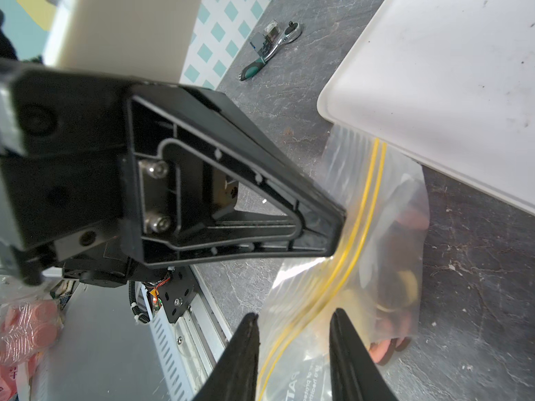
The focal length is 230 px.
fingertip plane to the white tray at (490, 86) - 0.190 metres
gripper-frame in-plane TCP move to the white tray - right by 0.196 metres, then up by 0.079 metres
